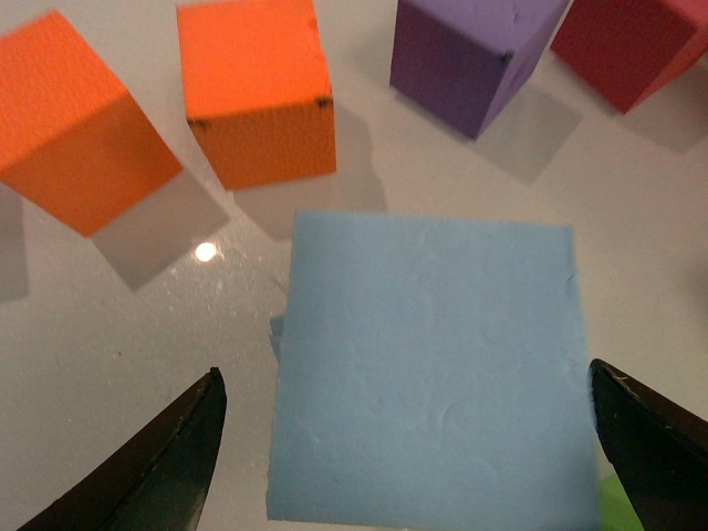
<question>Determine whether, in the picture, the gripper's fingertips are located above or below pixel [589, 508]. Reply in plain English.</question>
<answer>In the picture, the gripper's fingertips are above pixel [589, 508].</answer>
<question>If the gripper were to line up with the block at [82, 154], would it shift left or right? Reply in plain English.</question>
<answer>To grasp the block at [82, 154], the jaws have to slide left.</answer>
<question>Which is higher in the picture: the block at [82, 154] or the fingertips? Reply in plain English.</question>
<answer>The block at [82, 154] is higher in the picture.</answer>
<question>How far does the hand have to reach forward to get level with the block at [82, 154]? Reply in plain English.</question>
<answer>The remaining forward travel before the fingers are even with the block at [82, 154] is 3.9 inches.</answer>
